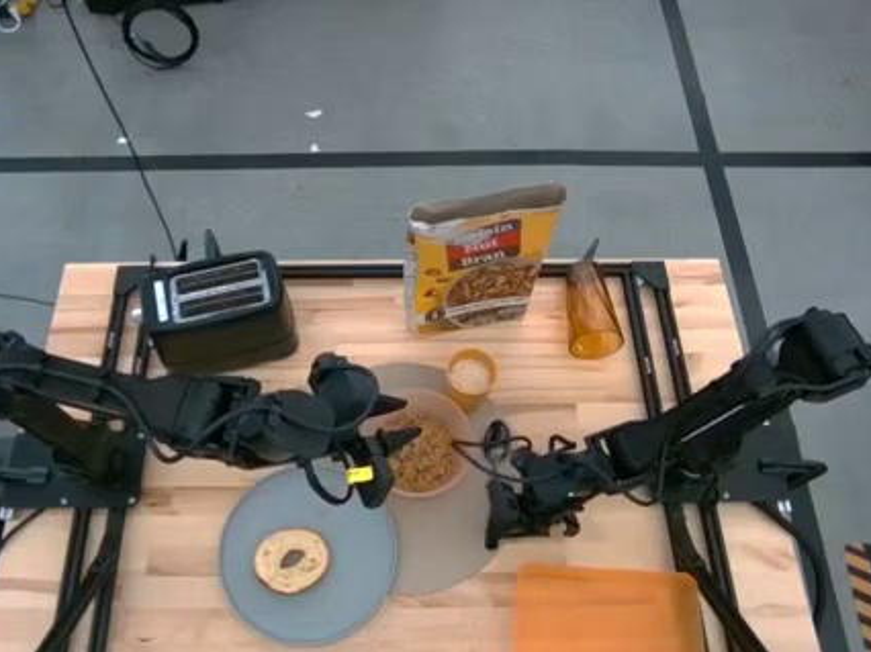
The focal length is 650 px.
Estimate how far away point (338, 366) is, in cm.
65.9
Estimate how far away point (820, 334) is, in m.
0.690
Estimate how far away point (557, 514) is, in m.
0.901
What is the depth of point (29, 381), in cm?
62.0
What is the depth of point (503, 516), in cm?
86.9
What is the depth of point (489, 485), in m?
0.894
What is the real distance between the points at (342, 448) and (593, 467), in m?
0.336
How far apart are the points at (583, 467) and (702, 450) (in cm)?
21.5
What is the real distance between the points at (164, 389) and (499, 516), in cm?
47.2
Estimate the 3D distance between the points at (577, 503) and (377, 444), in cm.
35.4
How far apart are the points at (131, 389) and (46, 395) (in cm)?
8.5
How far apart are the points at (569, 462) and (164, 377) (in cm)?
48.6
